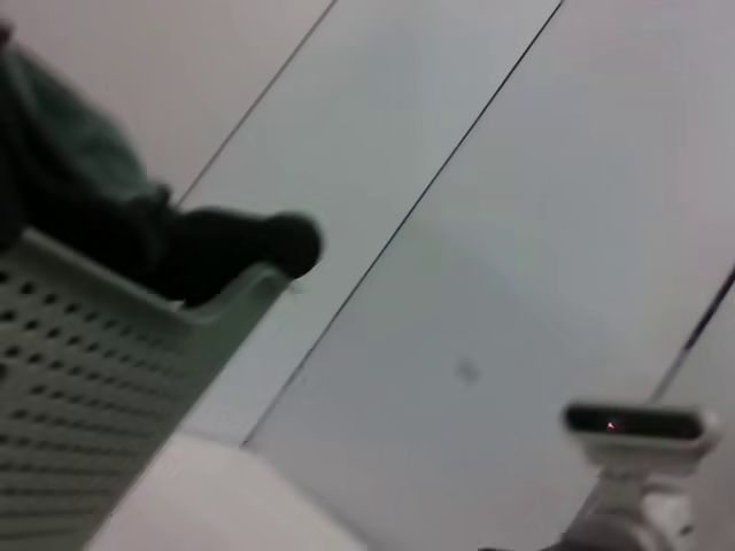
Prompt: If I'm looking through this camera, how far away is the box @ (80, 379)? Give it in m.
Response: It's 0.242 m away.

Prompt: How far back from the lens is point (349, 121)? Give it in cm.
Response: Its depth is about 74.6 cm.

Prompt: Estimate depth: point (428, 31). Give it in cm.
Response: It's roughly 79.1 cm from the lens.

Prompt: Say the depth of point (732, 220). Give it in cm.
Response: 89.9 cm.

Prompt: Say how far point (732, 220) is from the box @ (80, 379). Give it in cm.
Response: Close to 87.6 cm.

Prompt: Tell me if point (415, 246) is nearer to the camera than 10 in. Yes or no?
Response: No

